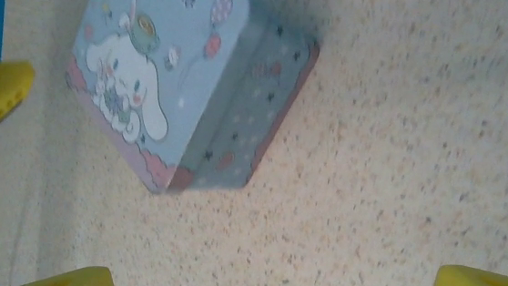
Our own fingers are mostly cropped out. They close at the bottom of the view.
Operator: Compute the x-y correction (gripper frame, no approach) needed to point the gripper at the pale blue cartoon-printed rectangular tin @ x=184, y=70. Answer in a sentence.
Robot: It's 50 millimetres to the left and 23 millimetres up in the gripper's frame.
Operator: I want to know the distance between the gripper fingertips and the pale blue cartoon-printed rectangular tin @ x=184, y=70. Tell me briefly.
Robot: approx 146 millimetres
